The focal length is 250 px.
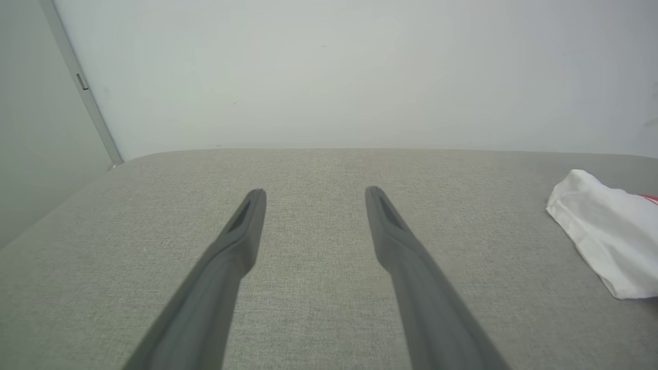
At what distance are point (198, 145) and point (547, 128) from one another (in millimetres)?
882

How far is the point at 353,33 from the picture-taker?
513 mm

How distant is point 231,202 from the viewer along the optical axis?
1.005ft

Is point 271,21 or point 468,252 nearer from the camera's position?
point 468,252

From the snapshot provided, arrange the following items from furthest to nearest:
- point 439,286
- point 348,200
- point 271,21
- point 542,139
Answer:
point 542,139, point 271,21, point 348,200, point 439,286

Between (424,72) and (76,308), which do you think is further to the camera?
(424,72)

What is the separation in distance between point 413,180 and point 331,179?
0.372 ft

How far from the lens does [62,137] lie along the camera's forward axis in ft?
1.657

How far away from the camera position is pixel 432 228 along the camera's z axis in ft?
0.868

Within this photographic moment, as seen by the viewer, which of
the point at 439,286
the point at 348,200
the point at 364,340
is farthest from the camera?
the point at 348,200

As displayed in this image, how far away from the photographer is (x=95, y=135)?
587 mm

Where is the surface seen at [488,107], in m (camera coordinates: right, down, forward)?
(0.376, -0.165, 0.583)

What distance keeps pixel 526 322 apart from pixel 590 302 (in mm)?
67

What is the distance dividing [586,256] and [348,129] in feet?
1.554

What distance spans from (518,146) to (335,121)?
0.473 metres

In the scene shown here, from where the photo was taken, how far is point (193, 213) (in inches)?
11.49

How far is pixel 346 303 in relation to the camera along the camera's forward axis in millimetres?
198

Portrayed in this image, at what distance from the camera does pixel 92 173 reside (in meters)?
0.578

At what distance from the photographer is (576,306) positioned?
0.192 meters

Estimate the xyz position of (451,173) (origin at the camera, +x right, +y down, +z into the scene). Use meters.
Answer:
(0.180, -0.005, 0.367)

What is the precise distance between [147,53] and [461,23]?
666 millimetres

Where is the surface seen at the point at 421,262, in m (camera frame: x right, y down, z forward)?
(0.026, 0.023, 0.069)
